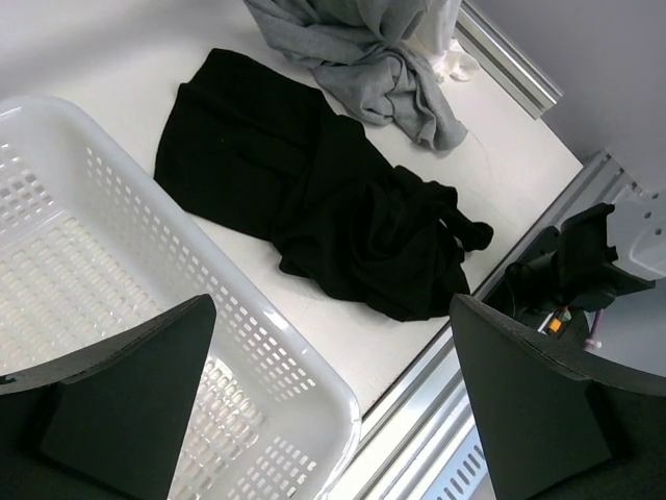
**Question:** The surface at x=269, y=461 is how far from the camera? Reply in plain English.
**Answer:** Close to 32.4 cm.

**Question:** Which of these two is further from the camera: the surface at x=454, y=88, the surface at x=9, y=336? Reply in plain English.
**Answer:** I'd go with the surface at x=454, y=88.

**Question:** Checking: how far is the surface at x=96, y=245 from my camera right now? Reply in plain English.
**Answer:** Close to 36.5 cm.

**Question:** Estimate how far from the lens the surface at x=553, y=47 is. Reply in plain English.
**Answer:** The surface at x=553, y=47 sits about 60.1 cm away.

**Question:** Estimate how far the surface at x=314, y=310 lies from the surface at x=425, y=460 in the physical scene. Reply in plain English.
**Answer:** Estimated: 18.2 cm.

